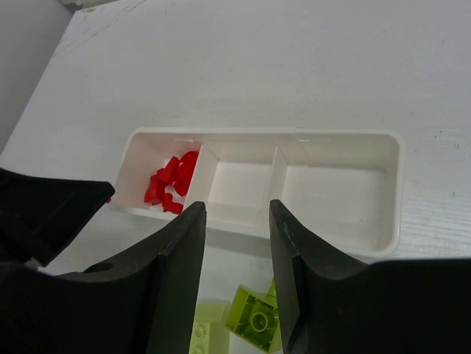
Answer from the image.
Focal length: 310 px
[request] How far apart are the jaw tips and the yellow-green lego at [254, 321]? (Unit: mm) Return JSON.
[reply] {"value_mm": 123}
